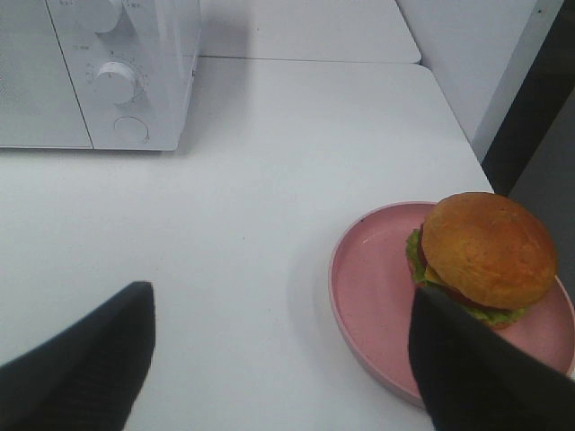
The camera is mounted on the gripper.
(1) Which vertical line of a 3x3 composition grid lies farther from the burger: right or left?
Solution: left
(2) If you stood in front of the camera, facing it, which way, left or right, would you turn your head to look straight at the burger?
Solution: left
